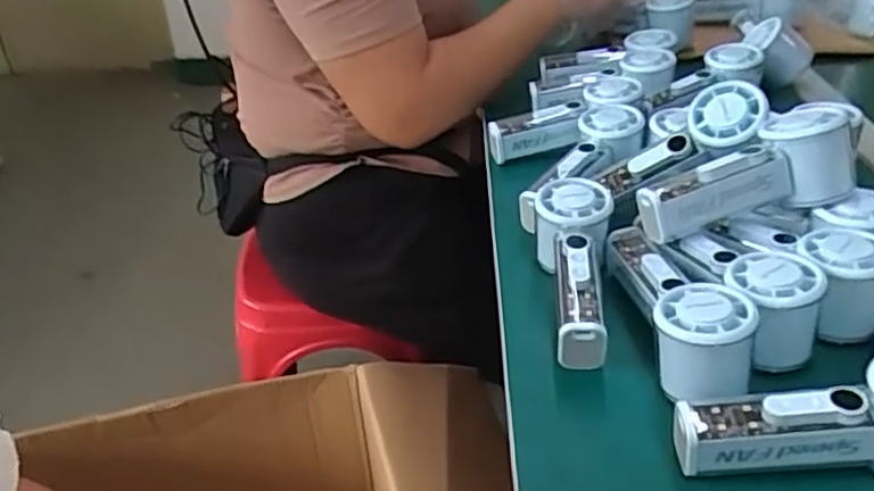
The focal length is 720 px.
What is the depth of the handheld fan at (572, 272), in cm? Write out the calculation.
Opposite edges: (574, 177), (574, 370)
Actual size ≈ 14.0 cm
Apparent size = 370 - 177 = 193 px
Distance = focal length × actual size / apparent size = 720 × 14.0 / 193 = 52.2 cm
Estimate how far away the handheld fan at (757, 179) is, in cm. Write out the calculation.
Opposite edges: (635, 201), (854, 149)
Actual size ≈ 16.0 cm
Apparent size = √((854 - 635)² + (201 - 149)²) = 225 px
Distance = focal length × actual size / apparent size = 720 × 16.0 / 225 = 51.2 cm
